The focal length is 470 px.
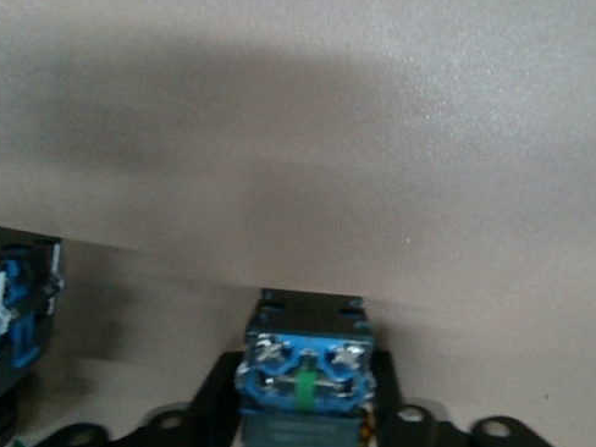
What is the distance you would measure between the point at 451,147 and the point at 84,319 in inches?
4.88

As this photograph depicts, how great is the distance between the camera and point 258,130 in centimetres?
13.5

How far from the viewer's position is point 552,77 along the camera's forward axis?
4.98 inches

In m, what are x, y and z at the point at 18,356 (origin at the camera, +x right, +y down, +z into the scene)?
(-0.078, 0.037, 0.140)

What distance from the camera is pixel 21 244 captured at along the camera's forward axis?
0.457 feet

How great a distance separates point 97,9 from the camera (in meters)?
0.127

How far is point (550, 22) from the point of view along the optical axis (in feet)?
0.402

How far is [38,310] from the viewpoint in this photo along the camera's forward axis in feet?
0.483

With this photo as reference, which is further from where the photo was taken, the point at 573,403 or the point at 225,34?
the point at 573,403

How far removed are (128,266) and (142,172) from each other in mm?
30

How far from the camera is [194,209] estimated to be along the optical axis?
0.142m

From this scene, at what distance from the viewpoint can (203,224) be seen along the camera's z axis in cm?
14.3

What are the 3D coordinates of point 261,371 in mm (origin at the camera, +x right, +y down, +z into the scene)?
(-9, 40, 129)

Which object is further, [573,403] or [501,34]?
[573,403]

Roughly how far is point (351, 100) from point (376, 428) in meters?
0.089

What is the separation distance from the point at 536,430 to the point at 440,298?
63 millimetres

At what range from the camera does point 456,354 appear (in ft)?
0.500

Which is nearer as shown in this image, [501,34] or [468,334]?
[501,34]

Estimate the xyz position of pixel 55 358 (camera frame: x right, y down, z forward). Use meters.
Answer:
(-0.077, 0.043, 0.158)

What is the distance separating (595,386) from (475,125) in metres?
0.100

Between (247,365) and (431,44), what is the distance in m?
0.101
